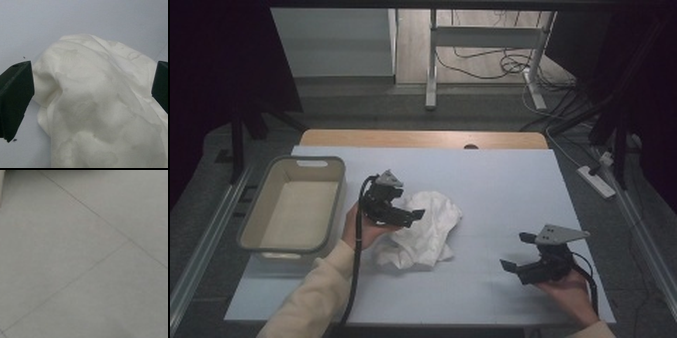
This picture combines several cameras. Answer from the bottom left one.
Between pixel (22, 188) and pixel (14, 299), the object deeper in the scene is pixel (22, 188).
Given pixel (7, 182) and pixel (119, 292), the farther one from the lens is pixel (7, 182).
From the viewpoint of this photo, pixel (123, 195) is twenty-one centimetres away.
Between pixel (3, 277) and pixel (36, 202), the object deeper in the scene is pixel (36, 202).
